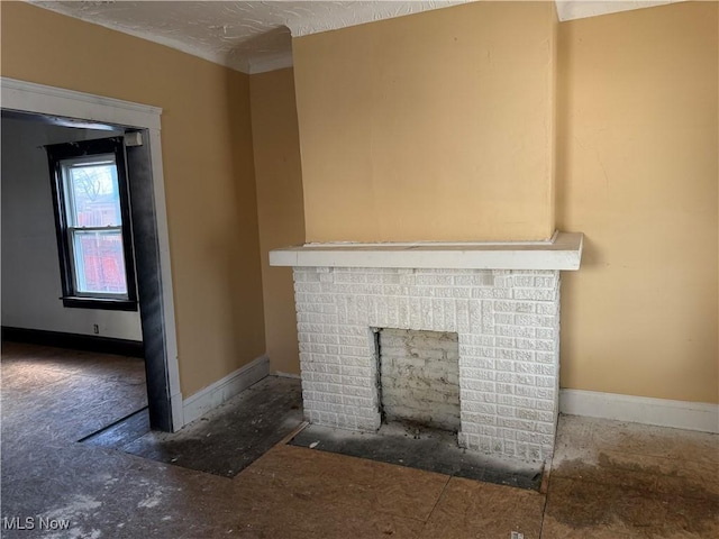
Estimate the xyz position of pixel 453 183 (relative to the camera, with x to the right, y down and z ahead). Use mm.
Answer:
(525, -481, 2791)

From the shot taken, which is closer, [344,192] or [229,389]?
[344,192]

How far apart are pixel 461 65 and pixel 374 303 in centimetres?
142

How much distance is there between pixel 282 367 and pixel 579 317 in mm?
2325

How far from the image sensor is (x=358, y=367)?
3107 millimetres

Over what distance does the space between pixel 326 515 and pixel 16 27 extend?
2736 millimetres

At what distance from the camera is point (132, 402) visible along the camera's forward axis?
3.80m

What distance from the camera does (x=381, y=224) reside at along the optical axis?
299 centimetres

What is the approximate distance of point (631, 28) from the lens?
2834 mm

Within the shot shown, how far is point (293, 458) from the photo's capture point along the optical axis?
2.87 metres

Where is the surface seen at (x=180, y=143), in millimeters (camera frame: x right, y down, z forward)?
(-1182, -833, 3289)

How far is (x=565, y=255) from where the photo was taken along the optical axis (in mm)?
2381

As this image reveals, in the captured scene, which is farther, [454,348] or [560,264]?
[454,348]

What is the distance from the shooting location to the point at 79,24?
2.65 metres

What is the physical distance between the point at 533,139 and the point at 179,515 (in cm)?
257

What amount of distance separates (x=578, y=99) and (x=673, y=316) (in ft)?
4.64

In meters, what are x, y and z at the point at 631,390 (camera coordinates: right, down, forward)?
(1.70, 0.75, 3.11)

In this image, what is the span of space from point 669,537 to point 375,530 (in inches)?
48.7

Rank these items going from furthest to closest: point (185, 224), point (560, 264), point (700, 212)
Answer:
point (185, 224) → point (700, 212) → point (560, 264)

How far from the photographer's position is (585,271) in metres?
3.12

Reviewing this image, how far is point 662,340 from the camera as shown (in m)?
3.01

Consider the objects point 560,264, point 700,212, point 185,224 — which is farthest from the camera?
point 185,224

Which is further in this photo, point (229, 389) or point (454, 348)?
point (229, 389)
